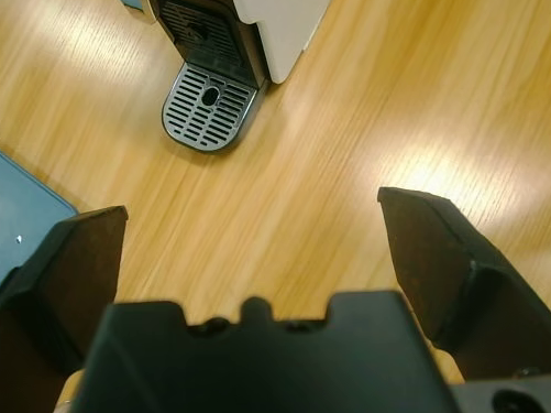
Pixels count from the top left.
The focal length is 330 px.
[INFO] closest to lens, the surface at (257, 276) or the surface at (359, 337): The surface at (359, 337).
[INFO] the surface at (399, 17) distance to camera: 335 mm.
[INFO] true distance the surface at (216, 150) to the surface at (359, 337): 280 mm.
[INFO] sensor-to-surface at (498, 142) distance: 301 mm.
